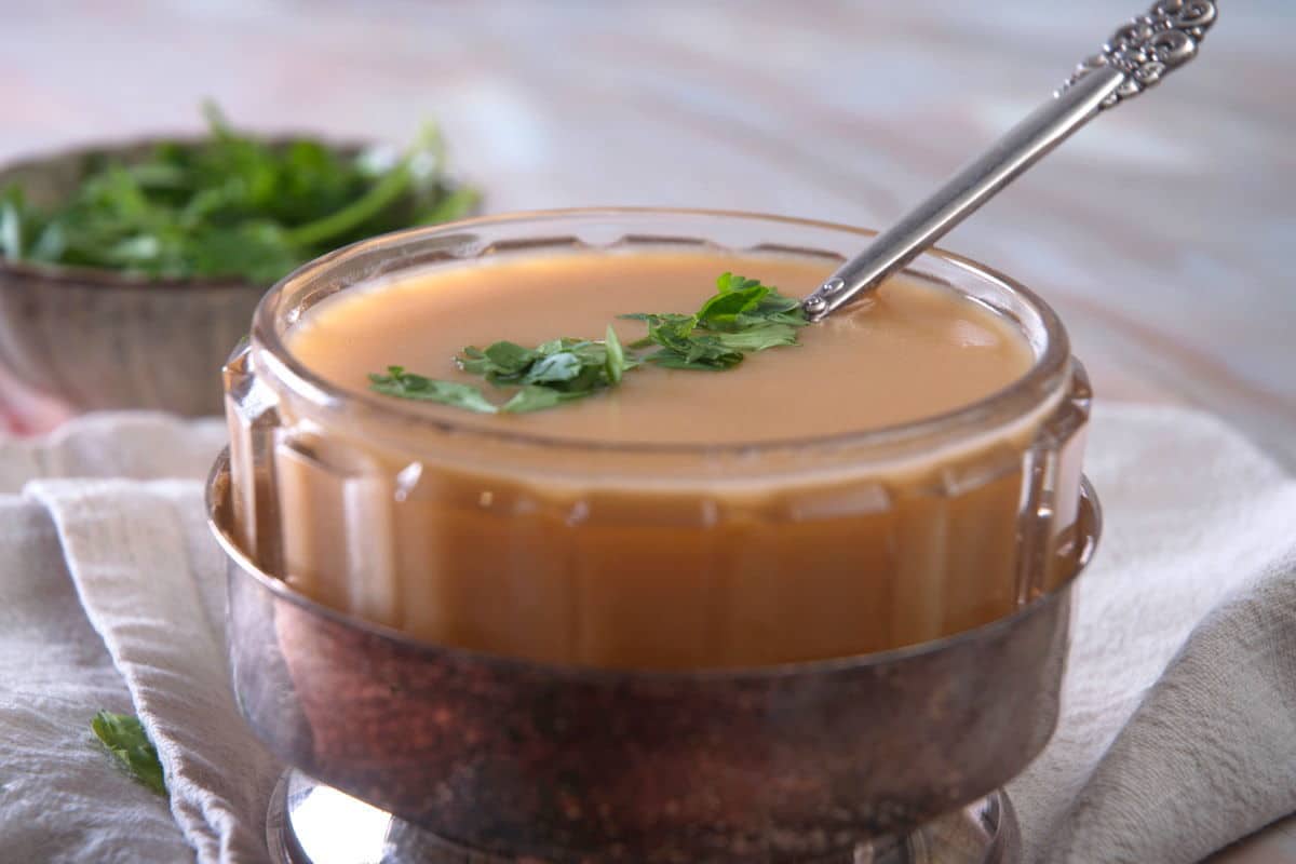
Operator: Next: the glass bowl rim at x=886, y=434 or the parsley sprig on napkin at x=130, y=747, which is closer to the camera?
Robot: the glass bowl rim
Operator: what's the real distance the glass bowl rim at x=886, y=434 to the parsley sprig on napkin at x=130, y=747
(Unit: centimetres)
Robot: approximately 13.3cm
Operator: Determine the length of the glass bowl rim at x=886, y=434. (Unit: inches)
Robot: approximately 4.1in
